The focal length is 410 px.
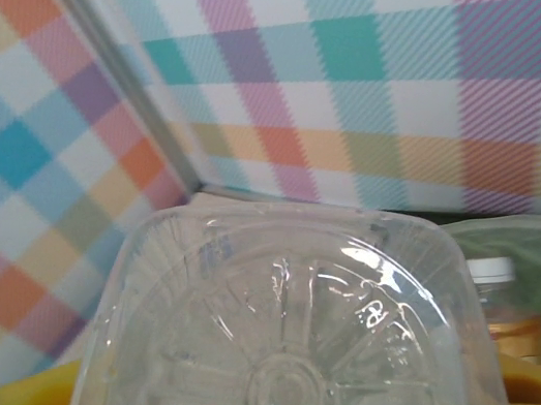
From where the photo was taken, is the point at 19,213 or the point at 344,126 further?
the point at 19,213

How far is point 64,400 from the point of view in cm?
6.7

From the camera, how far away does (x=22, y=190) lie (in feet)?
2.264

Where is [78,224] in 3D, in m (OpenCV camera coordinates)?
(-0.367, 0.043, 0.779)

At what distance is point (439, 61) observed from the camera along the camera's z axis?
464 mm

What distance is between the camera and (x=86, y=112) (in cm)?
75.8

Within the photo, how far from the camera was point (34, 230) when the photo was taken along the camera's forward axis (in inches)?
28.18

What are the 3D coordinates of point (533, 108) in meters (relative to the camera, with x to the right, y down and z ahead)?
(0.294, -0.105, 0.446)

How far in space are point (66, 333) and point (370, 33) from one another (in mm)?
759

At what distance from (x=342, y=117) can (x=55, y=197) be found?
52.7cm

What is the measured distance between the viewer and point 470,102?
48.0 cm

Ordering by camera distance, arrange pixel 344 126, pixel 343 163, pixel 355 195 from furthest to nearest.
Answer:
pixel 355 195 > pixel 343 163 > pixel 344 126

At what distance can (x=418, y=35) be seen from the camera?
454 mm

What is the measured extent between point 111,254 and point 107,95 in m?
0.321

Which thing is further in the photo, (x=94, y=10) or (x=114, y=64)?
(x=114, y=64)

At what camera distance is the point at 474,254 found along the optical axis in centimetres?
29.5

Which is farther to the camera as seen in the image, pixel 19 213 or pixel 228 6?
pixel 19 213

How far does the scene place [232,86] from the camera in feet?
2.236

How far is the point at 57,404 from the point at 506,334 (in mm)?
274

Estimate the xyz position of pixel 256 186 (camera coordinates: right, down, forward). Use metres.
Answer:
(-0.030, -0.034, 0.872)

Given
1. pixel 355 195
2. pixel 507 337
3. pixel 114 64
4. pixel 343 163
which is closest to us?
pixel 507 337

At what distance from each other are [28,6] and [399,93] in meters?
0.595

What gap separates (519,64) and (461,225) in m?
0.236
